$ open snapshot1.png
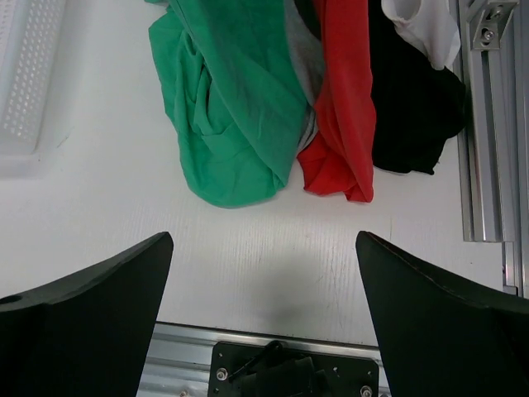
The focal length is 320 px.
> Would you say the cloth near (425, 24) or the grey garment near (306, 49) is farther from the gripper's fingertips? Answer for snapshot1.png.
The cloth.
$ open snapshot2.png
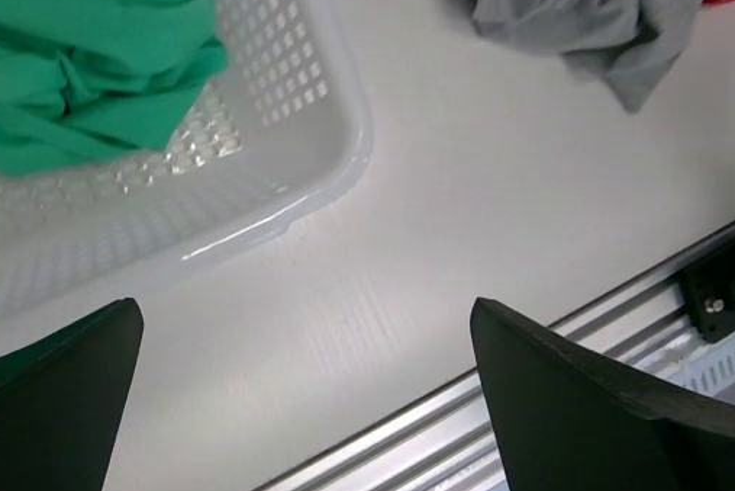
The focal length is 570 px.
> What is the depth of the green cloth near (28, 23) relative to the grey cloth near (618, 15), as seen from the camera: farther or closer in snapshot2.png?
Closer.
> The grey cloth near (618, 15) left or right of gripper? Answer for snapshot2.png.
Right.
